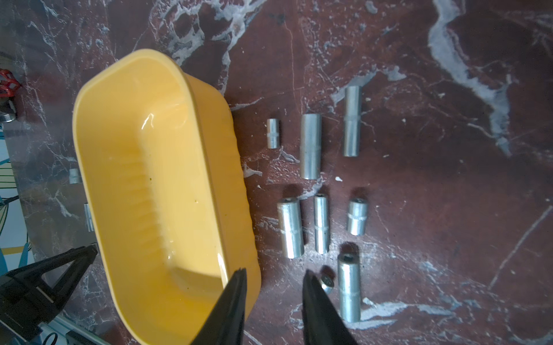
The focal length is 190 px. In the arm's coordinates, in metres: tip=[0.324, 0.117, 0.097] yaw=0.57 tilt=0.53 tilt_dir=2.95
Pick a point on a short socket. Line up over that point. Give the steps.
Short socket: pixel (289, 204)
Where the gripper would land: (311, 219)
Gap right in the picture ≈ -0.017 m
Gap up in the picture ≈ 0.017 m
Picture right, in the arm's axes = (cos(yaw), sin(yaw)) = (cos(0.57), sin(0.57)) = (0.842, 0.540)
Picture up, in the arm's axes = (-sin(yaw), cos(yaw)) = (-0.540, 0.842)
Move = gap right * picture right + gap up * picture up = -0.017 * (0.842, 0.540) + 0.017 * (-0.540, 0.842) = (-0.023, 0.005) m
Goal = tip + move = (0.324, 0.117) + (-0.023, 0.005) = (0.301, 0.122) m
Length of the move = sqrt((-0.023)^2 + 0.005^2) = 0.024 m
Already lined up (within 0.02 m)? 0.024 >= 0.02, so no
